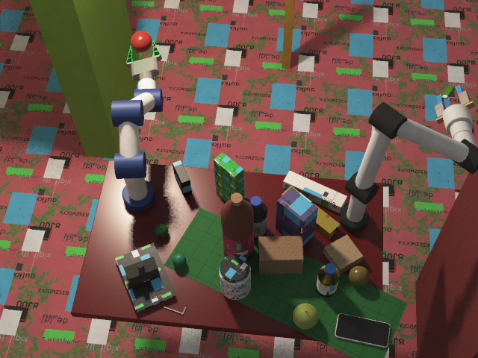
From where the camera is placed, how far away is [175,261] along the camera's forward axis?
199.4cm

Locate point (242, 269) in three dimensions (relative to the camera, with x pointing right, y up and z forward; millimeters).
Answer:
(9, -242, 1875)

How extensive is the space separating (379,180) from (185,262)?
4.212ft

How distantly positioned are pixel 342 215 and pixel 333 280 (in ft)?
0.812

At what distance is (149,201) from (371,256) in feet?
2.202

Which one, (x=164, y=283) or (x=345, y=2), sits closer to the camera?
(x=164, y=283)

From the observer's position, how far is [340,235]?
206.9 cm

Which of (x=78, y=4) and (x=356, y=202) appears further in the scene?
(x=78, y=4)

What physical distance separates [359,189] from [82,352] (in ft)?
4.367

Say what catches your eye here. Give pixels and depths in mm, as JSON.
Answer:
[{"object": "box", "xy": [280, 254], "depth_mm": 1939}]

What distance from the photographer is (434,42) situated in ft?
11.248

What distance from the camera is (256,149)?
10.217 ft

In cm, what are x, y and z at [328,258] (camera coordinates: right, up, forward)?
(25.6, -22.8, 202.0)

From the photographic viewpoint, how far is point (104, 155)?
10.131 feet

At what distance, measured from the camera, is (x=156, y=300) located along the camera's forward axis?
6.393 ft

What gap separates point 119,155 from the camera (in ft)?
6.456

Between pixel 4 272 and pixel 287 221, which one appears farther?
pixel 4 272

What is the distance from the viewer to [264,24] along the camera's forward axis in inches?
138.21
